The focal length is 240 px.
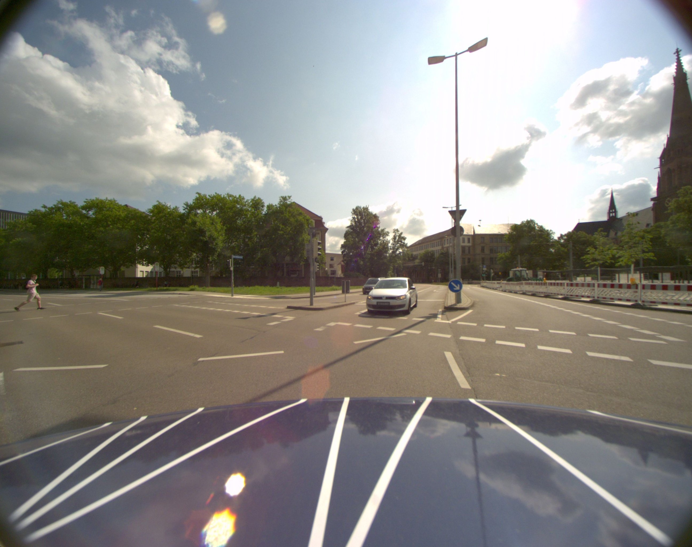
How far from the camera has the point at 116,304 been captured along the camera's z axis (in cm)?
1564

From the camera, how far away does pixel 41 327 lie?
28.4 feet

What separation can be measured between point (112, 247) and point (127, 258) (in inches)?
434

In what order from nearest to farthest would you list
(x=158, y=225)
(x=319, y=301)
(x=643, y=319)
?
(x=643, y=319) < (x=319, y=301) < (x=158, y=225)

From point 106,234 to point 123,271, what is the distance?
21735 mm

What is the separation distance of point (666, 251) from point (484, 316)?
361 ft

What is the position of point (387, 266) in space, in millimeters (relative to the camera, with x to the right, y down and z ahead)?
(10401, -2524, 62909)

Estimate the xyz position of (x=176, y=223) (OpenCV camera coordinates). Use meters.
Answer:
(-32.44, -10.08, 46.20)

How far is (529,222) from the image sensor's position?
77.1 metres

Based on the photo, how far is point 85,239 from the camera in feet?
146

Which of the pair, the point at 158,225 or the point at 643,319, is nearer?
the point at 643,319

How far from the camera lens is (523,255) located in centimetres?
7599

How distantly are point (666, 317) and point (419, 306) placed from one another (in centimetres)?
920

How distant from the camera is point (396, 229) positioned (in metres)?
66.3

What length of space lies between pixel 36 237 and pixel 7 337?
202ft

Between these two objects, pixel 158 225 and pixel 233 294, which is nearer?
pixel 233 294

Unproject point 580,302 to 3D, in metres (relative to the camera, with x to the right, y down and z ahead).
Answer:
(13.91, 1.57, 14.48)

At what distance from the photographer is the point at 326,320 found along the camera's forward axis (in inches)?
345

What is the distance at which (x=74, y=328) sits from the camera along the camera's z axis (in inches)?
332

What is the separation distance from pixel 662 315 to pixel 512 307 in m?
5.08

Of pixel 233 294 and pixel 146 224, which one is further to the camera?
pixel 146 224

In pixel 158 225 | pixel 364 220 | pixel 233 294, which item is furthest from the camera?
pixel 364 220

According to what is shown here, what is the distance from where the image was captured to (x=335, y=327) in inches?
300
